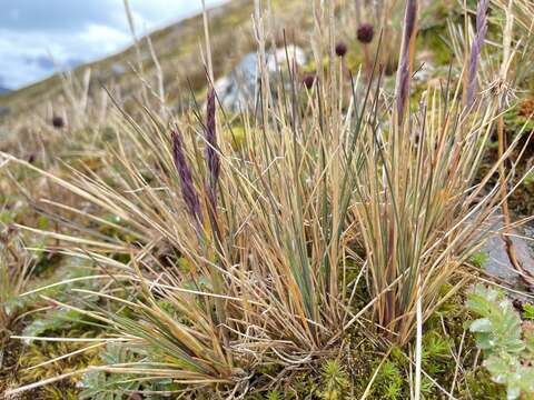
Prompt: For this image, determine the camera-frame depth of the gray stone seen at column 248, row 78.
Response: Roughly 151.6 centimetres from the viewpoint.

